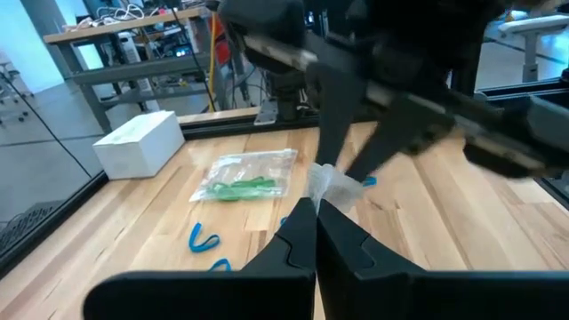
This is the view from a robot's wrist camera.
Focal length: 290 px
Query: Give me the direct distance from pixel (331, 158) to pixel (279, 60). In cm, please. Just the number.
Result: 7.6
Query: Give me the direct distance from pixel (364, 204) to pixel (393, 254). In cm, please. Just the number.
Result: 35.4
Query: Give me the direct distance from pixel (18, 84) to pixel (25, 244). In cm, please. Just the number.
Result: 573.7
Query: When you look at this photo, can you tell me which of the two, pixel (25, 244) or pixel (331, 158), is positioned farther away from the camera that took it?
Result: pixel (25, 244)
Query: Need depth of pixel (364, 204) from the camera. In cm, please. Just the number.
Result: 40.6
